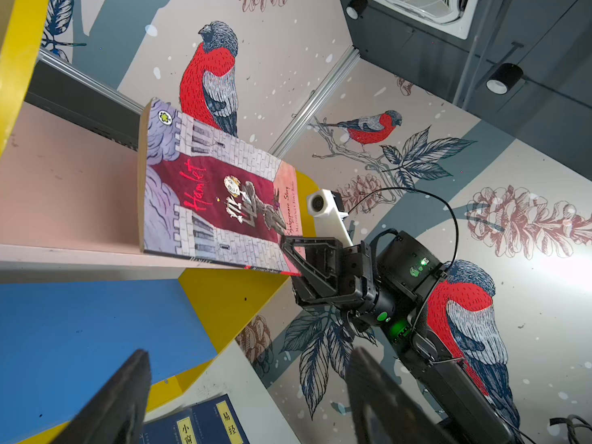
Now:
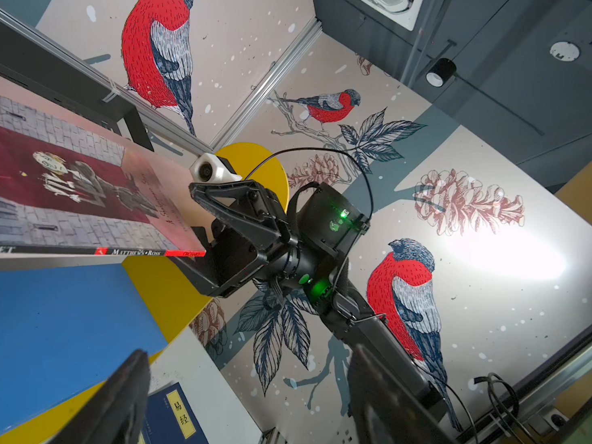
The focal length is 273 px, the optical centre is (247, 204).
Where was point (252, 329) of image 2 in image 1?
[298, 349]
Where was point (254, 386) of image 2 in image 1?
[301, 408]
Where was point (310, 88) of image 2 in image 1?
[350, 112]
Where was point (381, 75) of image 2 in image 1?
[423, 94]
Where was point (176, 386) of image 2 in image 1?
[225, 397]
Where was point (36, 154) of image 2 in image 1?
moved
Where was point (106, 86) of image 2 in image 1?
hidden
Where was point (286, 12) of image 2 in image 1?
[323, 45]
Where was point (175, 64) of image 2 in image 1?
[223, 103]
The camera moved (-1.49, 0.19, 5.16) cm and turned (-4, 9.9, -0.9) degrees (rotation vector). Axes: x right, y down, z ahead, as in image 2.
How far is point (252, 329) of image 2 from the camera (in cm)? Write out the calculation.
In image 1: (298, 349)
Lens distortion: small, but non-square pixels can throw off triangulation
Estimated depth: about 86.1 cm
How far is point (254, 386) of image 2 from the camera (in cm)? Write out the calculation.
In image 1: (301, 408)
Lens distortion: small, but non-square pixels can throw off triangulation
Estimated depth: about 84.8 cm
